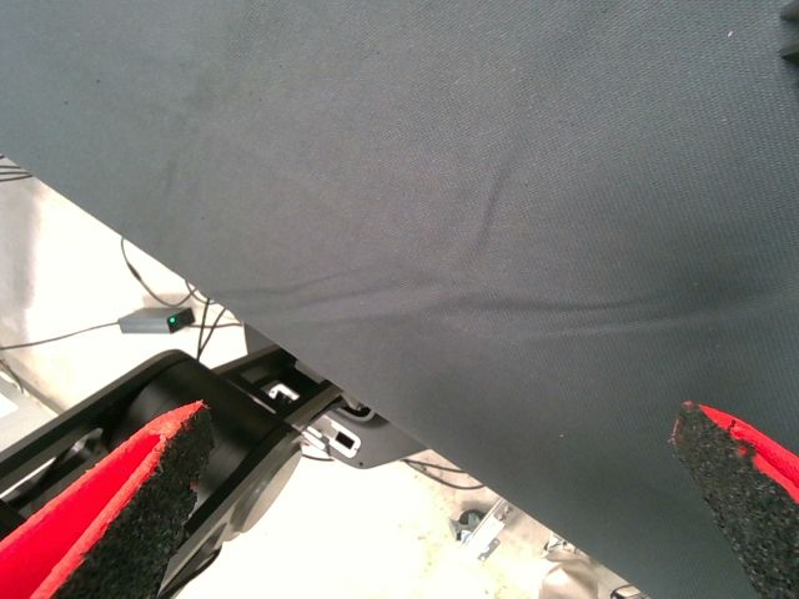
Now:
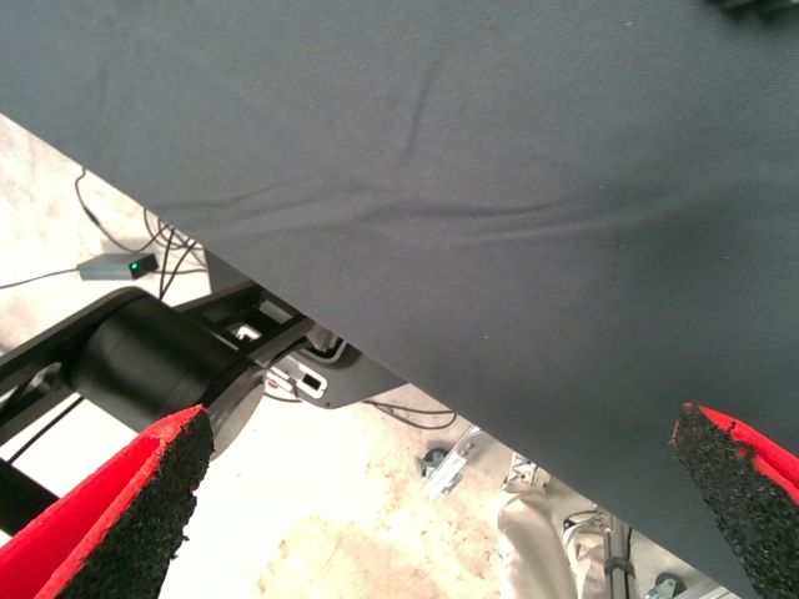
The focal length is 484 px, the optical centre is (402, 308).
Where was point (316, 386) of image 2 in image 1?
[349, 444]
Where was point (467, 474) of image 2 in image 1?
[505, 539]
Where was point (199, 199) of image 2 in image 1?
[258, 286]
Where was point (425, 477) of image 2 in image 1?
[460, 541]
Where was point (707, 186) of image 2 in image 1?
out of view
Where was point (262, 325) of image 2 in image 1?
[298, 384]
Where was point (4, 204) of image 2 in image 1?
[56, 261]
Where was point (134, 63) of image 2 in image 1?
[201, 156]
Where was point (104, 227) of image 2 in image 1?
[145, 283]
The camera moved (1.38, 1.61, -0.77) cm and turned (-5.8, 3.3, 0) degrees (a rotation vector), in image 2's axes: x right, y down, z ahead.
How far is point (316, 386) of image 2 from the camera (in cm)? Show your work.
Same point in image 1: (349, 444)
Lens distortion: small
Without the rotation = (349, 444) rotated by (5.8, -3.3, 0) degrees = (322, 393)
Parallax in y = 393 - 386 = 7 px, too small to triangulate
Depth: about 100.0 cm
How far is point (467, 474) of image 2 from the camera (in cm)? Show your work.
Same point in image 1: (505, 539)
Lens distortion: small
Without the rotation = (505, 539) rotated by (5.8, -3.3, 0) degrees = (473, 479)
Parallax in x = 473 - 467 = 6 px, too small to triangulate
Depth: about 143.3 cm
